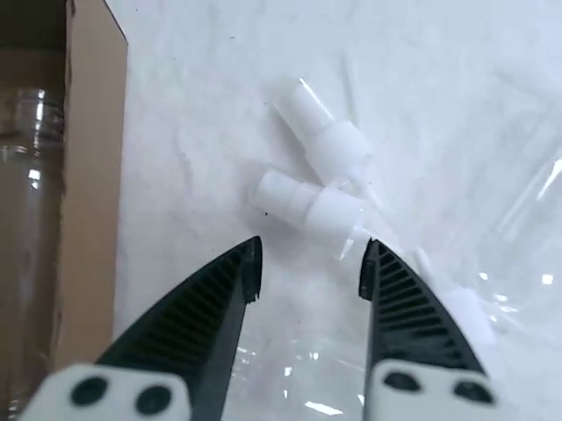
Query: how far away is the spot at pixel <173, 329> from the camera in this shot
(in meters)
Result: About 0.095 meters from the camera.
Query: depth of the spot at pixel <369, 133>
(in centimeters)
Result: Approximately 17.9 centimeters.
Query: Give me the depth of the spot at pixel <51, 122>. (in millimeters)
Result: It's roughly 165 millimeters from the lens.
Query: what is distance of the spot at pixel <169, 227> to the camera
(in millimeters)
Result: About 165 millimeters from the camera.
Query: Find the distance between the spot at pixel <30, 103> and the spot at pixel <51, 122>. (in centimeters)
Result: They're about 1.2 centimeters apart.
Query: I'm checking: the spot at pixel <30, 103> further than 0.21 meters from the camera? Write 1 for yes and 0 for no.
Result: 0
